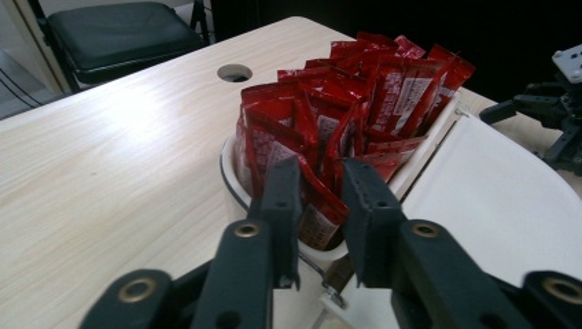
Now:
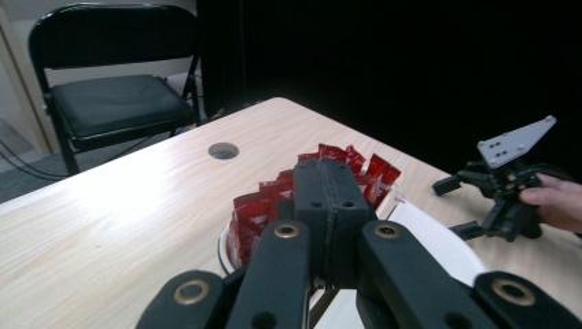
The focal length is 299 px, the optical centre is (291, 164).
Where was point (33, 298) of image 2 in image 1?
[24, 226]
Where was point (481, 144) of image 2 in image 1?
[557, 55]
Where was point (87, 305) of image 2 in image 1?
[83, 235]
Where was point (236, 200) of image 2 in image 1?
[244, 94]
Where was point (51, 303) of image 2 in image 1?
[43, 233]
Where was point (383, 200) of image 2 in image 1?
[443, 112]
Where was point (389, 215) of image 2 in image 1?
[447, 134]
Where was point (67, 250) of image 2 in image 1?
[60, 177]
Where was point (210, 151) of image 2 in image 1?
[219, 73]
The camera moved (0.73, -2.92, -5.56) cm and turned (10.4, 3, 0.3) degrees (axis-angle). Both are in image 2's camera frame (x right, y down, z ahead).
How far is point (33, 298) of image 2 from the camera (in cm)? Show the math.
In image 1: (24, 226)
Lens distortion: small
Corrected for the turn = (24, 226) rotated by (-10.4, -3, -0.3) degrees = (-22, 292)
Parallax in x = -22 - 33 = -55 px
Pixels from centre = -22 - 291 = -313 px
Depth = (focal length · move right - pixels from centre · move ahead) / parallax = (299 · 0.73 - (-313) · (-5.56)) / (-55) = (218.27 - 1740.28) / (-55) = -1522.01 / (-55) = 27.7 cm
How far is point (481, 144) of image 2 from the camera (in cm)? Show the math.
In image 1: (557, 55)
Lens distortion: small
Corrected for the turn = (557, 55) rotated by (-10.4, -3, -0.3) degrees = (519, 115)
Parallax in x = 519 - 481 = 38 px
Pixels from centre = 519 - 291 = 228 px
Depth = (focal length · move right - pixels from centre · move ahead) / parallax = (299 · 0.73 - 228 · (-5.56)) / 38 = (218.27 - (-1267.68)) / 38 = 1485.95 / 38 = 39.1 cm
